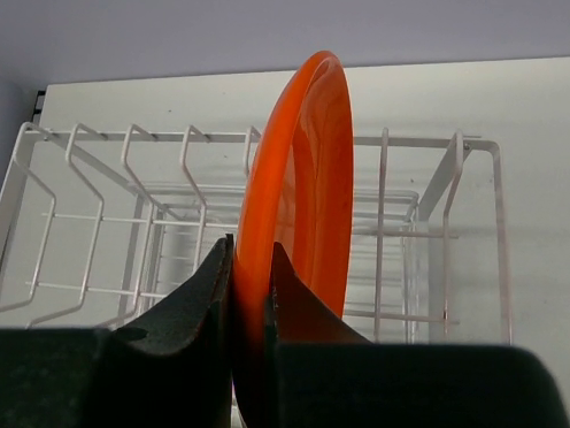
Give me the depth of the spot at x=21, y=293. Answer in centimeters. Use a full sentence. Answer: From where the picture was taken, the spot at x=21, y=293 is about 54 cm away.
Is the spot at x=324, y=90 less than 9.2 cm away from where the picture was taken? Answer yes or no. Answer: No
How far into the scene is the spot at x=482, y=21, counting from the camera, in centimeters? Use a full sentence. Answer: The camera sees the spot at x=482, y=21 at a depth of 46 cm.
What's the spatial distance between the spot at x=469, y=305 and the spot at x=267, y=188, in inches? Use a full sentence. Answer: The vector from the spot at x=469, y=305 to the spot at x=267, y=188 has a length of 16 in.
